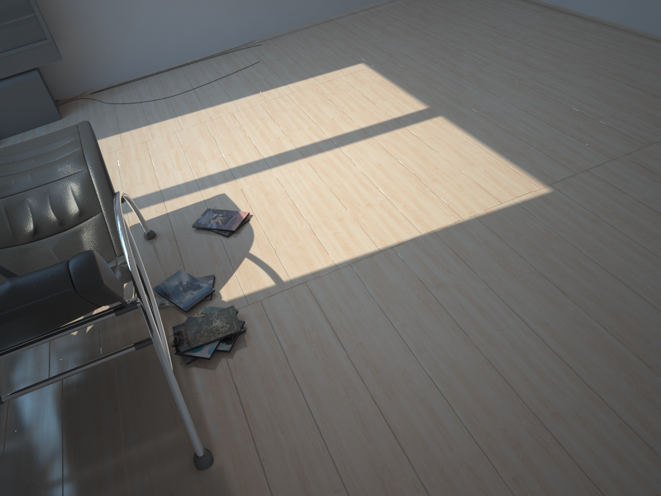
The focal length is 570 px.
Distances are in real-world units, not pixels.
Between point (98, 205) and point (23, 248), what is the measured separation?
40cm

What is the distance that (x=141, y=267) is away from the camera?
254 centimetres

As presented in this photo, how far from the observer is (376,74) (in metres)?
4.93

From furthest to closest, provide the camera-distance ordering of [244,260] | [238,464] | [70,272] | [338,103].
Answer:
[338,103], [244,260], [238,464], [70,272]

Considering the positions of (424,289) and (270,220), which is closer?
(424,289)

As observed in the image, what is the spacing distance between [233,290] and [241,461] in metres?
1.02

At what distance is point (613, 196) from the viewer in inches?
121

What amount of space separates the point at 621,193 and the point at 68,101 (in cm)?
515

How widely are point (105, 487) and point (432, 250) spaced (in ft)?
6.02

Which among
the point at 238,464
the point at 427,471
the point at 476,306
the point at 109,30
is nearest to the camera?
the point at 427,471

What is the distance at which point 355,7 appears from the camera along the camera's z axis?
20.9ft

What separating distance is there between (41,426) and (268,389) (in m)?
1.02

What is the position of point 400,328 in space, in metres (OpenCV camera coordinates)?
(0.32, 0.36, 2.59)

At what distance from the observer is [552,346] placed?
7.75 ft

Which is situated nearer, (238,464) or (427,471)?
(427,471)

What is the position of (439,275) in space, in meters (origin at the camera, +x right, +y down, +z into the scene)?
(0.54, 0.14, 2.82)

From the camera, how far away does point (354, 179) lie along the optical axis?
3.65 m

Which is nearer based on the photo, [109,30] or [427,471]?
[427,471]

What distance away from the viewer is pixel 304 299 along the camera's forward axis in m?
2.85

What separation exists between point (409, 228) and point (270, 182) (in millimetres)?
1117

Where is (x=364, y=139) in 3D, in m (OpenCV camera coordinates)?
(0.24, -0.76, 4.05)

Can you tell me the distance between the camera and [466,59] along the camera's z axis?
4849mm

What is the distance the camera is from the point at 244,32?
6082 mm
